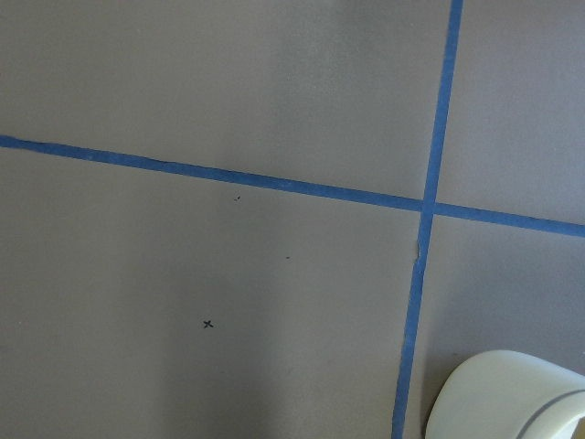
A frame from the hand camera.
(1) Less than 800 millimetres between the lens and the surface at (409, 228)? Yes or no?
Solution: yes
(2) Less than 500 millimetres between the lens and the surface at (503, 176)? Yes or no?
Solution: yes
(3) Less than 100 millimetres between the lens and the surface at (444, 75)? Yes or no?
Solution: no
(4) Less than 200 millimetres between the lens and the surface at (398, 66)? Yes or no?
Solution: no
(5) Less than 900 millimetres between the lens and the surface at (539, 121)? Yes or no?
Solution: yes
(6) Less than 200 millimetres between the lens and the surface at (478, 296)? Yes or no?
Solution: no
